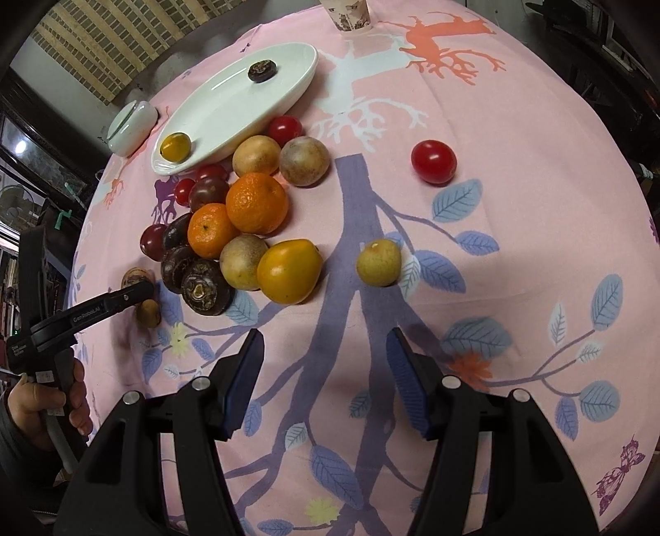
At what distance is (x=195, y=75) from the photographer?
388 mm

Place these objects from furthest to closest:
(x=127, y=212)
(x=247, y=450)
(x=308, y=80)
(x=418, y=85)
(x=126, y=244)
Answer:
(x=127, y=212)
(x=126, y=244)
(x=308, y=80)
(x=418, y=85)
(x=247, y=450)

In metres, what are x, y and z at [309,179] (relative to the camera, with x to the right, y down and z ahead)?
(-0.013, -0.068, 0.182)

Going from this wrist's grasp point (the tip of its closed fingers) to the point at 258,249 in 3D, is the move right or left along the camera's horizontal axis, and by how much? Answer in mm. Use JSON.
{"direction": "left", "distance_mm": 48}

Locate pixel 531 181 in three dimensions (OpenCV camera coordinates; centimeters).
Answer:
(14.6, -6.3, 13.0)

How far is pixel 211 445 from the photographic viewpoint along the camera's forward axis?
50 mm

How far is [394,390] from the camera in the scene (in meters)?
0.132

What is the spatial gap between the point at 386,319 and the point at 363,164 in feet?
0.386

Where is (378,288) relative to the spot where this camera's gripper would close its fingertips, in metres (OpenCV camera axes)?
(0.030, -0.025, 0.025)

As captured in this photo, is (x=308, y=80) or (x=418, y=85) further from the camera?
(x=308, y=80)

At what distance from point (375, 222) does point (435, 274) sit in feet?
0.176

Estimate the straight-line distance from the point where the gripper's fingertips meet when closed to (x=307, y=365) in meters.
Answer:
0.038

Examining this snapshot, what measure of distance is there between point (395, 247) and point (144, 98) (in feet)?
4.637

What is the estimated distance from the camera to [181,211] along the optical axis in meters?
0.243

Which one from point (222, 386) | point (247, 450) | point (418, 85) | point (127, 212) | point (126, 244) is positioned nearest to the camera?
point (222, 386)

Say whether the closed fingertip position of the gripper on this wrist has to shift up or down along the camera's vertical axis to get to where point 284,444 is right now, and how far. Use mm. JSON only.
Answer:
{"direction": "down", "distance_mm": 83}

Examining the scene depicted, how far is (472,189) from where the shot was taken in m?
0.148

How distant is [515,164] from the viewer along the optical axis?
137 millimetres

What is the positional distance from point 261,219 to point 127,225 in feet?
0.961

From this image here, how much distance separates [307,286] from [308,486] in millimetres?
142

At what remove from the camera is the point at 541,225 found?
12.1 cm

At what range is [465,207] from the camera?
0.147m

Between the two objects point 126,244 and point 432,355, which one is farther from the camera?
point 126,244

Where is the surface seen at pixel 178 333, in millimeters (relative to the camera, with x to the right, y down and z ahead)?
(-136, 59, 199)

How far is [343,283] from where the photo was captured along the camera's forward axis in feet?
0.535

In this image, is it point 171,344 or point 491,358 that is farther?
point 171,344

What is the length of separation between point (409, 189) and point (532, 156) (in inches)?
4.25
